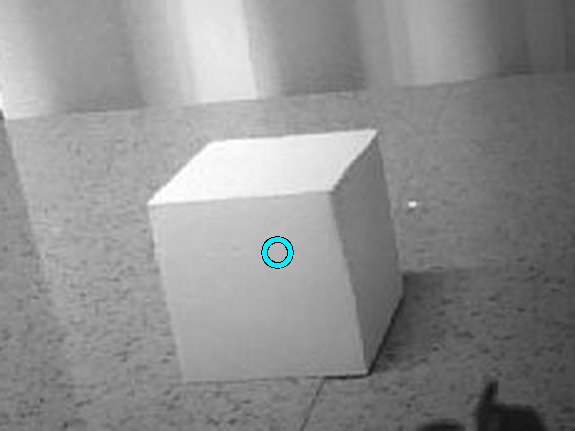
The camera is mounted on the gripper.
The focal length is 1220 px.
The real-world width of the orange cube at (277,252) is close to 84 millimetres.
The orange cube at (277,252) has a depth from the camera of 374 millimetres.
